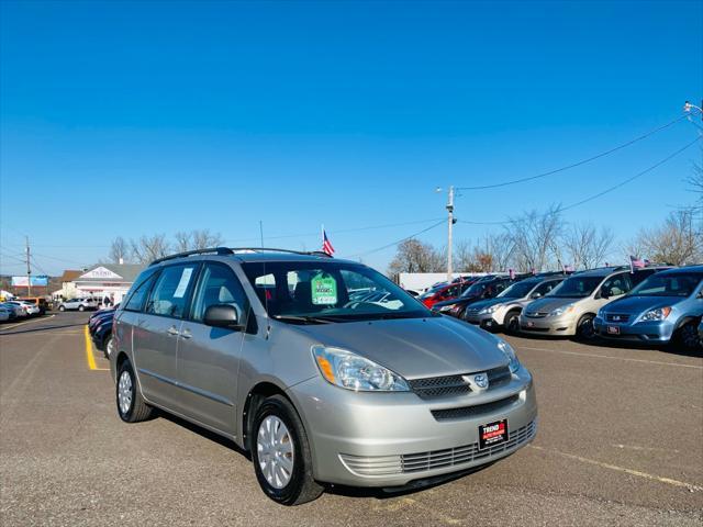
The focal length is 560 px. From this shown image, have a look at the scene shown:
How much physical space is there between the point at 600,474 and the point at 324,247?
1463 centimetres

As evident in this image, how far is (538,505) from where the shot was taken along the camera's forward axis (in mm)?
3662

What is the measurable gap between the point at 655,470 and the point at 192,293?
4.09 m

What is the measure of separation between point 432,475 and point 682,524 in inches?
61.2

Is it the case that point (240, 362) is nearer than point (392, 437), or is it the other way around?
point (392, 437)

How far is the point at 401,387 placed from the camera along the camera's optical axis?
340 centimetres

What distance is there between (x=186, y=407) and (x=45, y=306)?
192 ft

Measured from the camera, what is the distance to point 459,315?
17750 millimetres

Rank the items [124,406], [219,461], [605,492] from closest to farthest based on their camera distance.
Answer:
[605,492], [219,461], [124,406]

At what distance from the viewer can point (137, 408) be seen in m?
5.84

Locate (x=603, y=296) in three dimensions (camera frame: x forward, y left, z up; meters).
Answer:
(13.33, -6.03, -0.80)

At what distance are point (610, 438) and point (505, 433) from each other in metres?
2.11

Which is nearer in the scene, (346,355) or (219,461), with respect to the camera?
(346,355)

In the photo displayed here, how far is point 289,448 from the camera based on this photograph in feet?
11.9

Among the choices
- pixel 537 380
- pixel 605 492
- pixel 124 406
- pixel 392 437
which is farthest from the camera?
pixel 537 380

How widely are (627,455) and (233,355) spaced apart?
3357 millimetres

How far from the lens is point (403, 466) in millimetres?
3264

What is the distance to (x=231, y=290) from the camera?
461 centimetres

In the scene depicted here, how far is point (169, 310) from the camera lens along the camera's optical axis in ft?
17.7

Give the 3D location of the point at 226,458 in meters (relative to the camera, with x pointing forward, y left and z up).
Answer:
(4.74, 1.06, -1.66)

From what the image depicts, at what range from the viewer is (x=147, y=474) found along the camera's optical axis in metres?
4.42

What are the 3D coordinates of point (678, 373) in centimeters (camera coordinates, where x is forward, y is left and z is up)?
(827, -485, -164)
